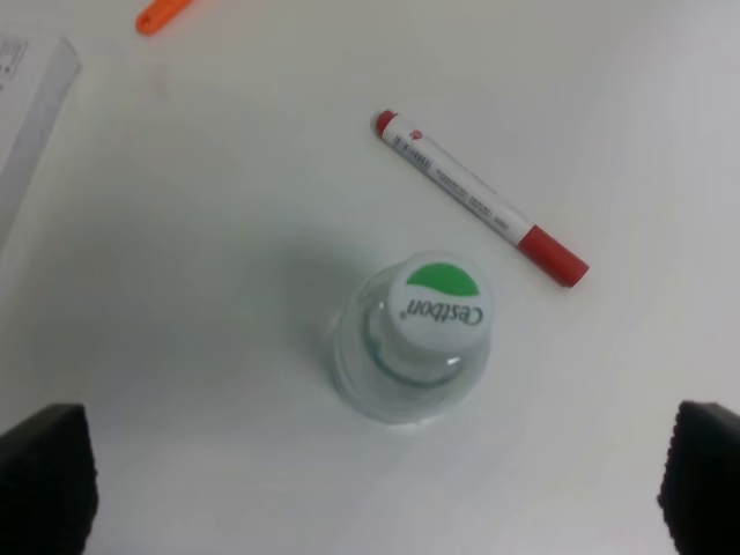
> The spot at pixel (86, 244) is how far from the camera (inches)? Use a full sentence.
Relative to the camera, the spot at pixel (86, 244) sits at a depth of 15.1 inches.
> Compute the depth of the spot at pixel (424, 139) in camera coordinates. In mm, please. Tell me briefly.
The spot at pixel (424, 139) sits 398 millimeters from the camera.
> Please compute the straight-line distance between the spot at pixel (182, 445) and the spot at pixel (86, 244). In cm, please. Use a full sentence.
The distance of the spot at pixel (182, 445) from the spot at pixel (86, 244) is about 12.1 centimeters.
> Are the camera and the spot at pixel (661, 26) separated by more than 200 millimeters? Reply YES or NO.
YES.
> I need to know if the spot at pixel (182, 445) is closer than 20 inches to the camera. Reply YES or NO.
YES.
